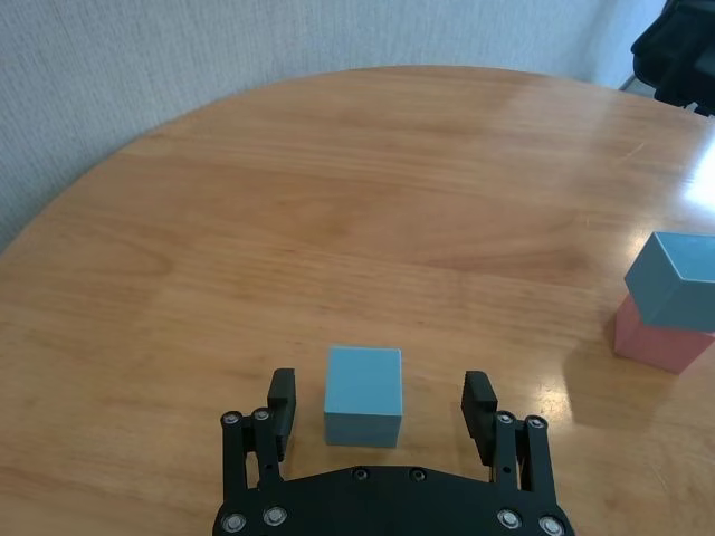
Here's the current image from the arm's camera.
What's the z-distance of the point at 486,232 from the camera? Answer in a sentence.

Its depth is about 281 mm.

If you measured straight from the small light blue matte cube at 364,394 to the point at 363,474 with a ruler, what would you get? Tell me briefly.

Looks like 60 mm.

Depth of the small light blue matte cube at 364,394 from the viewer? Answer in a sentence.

I'd say 169 mm.

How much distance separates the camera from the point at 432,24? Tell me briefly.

626 mm from the camera.

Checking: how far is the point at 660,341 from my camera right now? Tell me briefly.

About 199 mm from the camera.

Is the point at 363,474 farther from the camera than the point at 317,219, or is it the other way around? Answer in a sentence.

That would be the point at 317,219.

